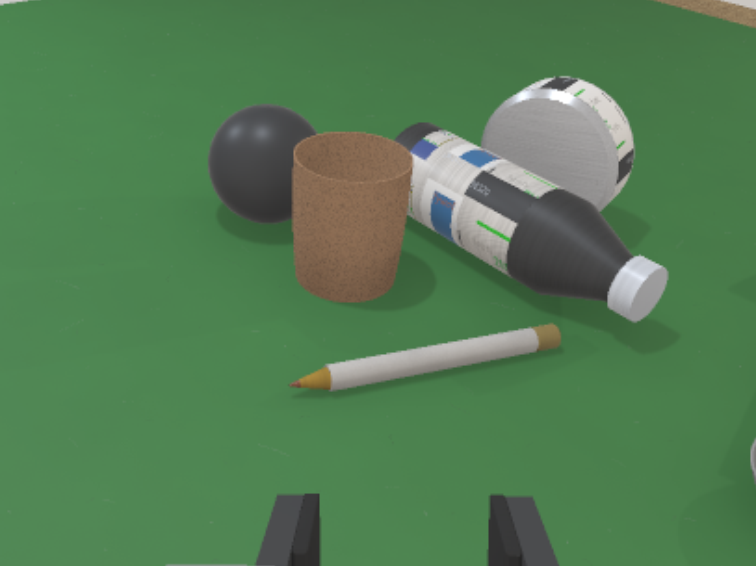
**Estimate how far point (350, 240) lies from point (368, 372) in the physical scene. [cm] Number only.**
7

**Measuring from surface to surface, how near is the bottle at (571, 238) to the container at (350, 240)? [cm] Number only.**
3

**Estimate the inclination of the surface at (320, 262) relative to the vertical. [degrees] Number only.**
4

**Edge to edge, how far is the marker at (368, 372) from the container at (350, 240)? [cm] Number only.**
5

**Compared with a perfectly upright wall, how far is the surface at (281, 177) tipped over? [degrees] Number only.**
13

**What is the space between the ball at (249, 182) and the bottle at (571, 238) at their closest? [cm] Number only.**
3

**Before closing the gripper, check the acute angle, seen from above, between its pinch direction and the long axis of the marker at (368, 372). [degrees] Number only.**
23

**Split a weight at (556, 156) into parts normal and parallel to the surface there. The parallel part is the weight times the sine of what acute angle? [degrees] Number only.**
90

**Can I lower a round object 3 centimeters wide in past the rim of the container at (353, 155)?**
Yes.

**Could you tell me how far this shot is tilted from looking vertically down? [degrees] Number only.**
57

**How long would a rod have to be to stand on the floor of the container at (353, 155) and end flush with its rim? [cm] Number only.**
7

